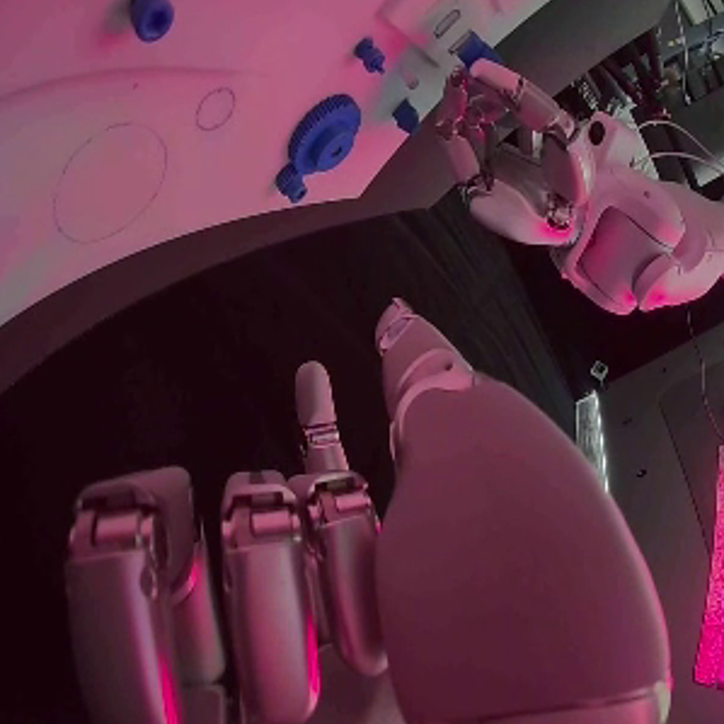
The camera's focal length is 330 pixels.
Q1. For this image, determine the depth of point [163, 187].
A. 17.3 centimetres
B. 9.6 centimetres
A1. A.

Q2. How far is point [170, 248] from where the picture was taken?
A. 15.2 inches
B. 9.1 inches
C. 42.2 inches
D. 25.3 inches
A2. B.

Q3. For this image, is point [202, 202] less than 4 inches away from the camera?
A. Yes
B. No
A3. B.

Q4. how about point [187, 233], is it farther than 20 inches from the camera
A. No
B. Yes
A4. A.

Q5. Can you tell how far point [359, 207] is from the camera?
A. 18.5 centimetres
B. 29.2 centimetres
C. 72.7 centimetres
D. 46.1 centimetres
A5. D.

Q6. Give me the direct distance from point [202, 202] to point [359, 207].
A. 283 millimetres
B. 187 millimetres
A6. A.

